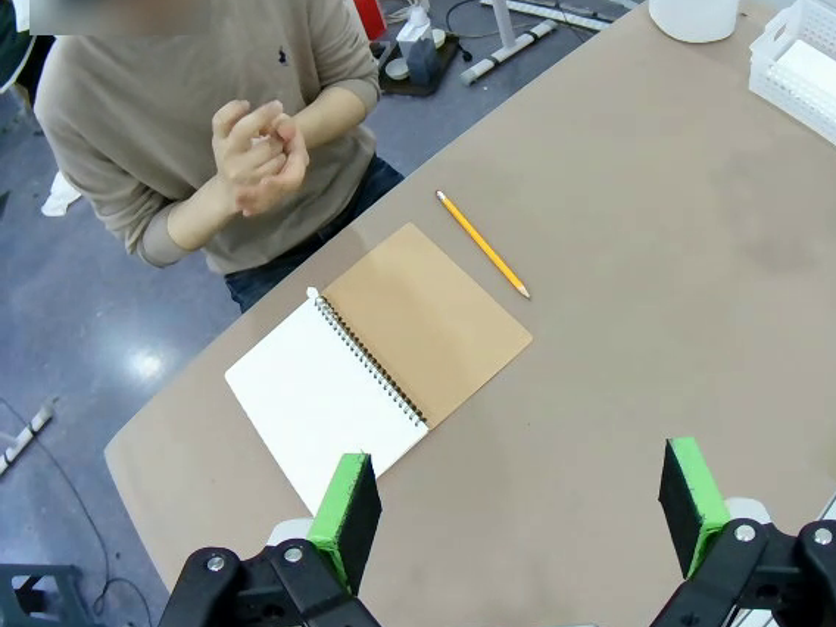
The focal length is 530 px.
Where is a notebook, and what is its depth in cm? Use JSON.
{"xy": [377, 358], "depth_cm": 54.5}
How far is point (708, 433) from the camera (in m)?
0.450
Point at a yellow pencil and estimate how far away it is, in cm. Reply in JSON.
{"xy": [449, 205], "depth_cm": 61.5}
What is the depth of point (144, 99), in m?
0.516
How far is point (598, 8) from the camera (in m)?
2.158
